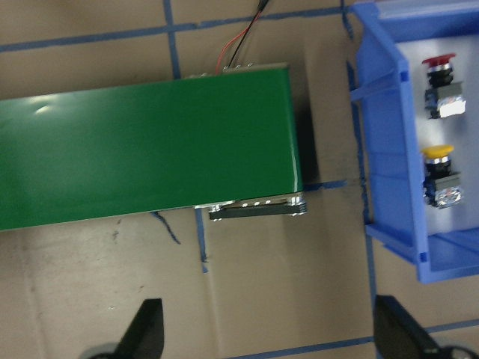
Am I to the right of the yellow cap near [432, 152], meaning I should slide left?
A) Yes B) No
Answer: B)
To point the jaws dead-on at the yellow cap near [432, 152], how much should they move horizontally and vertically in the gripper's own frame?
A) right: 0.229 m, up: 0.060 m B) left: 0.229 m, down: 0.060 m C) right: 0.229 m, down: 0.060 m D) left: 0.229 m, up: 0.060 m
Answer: A)
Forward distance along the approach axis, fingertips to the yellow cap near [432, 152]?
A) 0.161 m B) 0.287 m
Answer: B)
